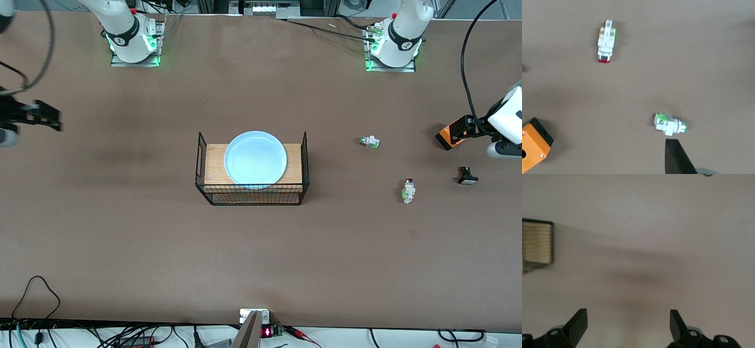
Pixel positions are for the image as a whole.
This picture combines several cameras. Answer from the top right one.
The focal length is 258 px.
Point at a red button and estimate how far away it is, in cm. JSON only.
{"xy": [605, 41], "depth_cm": 48.8}
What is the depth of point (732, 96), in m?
0.53
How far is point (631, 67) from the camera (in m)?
0.53
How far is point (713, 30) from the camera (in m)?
0.51
